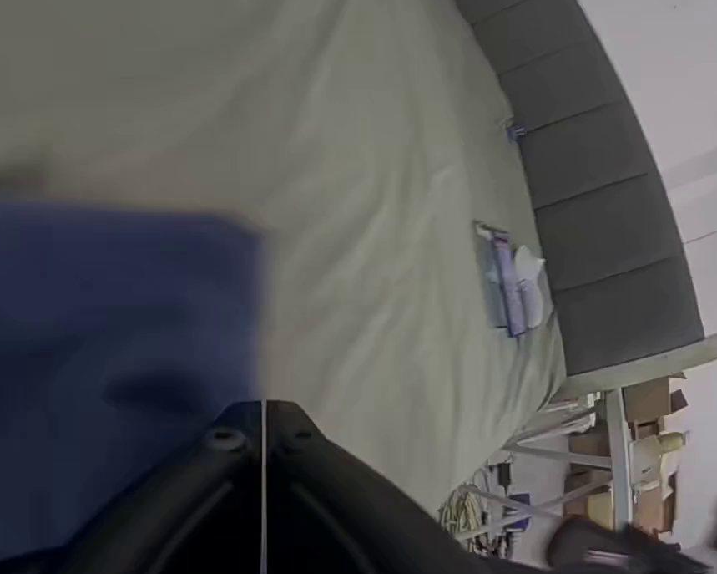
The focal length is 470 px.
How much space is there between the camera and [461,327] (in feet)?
1.64

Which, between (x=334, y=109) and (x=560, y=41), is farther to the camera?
(x=560, y=41)

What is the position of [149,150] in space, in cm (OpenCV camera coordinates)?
(-8.7, -5.6, 17.9)

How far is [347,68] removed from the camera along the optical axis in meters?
0.36

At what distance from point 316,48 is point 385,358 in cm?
23.1

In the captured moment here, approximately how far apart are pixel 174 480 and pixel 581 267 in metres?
0.91

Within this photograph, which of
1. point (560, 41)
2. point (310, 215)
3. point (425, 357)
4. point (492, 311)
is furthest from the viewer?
point (560, 41)

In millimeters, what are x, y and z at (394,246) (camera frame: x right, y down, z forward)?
(28, -31, 368)

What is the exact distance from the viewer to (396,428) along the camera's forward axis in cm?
33.0

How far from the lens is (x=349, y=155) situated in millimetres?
332

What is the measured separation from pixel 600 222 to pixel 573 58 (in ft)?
1.17

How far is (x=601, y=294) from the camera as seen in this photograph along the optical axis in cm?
84.1

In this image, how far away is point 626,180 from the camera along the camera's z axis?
839 mm

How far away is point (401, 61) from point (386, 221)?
0.24 metres

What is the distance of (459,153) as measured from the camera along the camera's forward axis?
2.018 ft

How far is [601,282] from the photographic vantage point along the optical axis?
0.84 meters

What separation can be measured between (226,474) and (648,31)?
204.0 cm

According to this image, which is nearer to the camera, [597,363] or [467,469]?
[467,469]

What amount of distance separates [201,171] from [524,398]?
0.57 meters

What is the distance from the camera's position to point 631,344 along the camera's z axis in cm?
81.2

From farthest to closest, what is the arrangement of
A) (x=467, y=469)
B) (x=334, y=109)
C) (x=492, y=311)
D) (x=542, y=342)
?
(x=542, y=342) → (x=492, y=311) → (x=467, y=469) → (x=334, y=109)

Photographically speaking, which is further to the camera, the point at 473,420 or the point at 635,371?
the point at 635,371

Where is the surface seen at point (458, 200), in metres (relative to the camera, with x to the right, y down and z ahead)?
(0.123, -0.102, 0.566)
